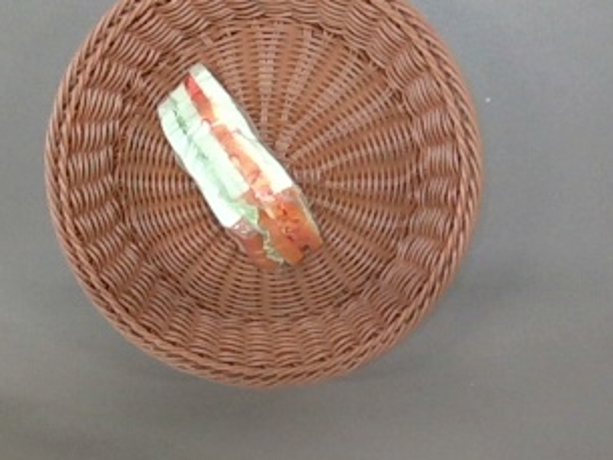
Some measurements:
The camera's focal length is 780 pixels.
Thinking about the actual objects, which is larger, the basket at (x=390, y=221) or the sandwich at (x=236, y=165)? The basket
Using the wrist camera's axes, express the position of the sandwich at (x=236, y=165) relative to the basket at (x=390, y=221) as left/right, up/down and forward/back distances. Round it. 10 centimetres to the left, 3 centimetres up, 10 centimetres back
